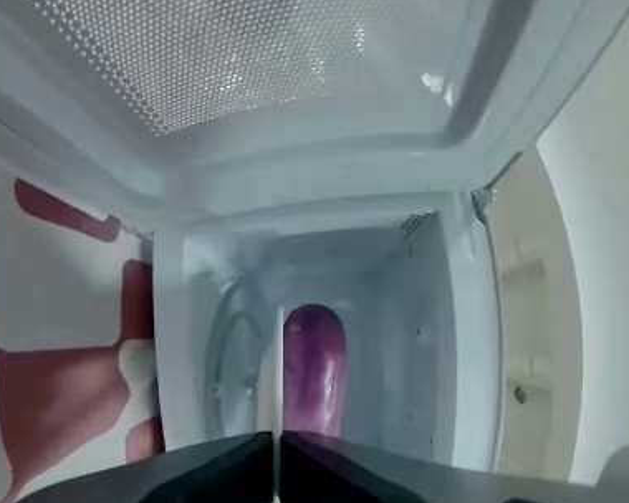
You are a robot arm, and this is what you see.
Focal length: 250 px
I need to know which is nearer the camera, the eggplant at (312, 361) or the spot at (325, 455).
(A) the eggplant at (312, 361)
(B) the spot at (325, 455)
(B)
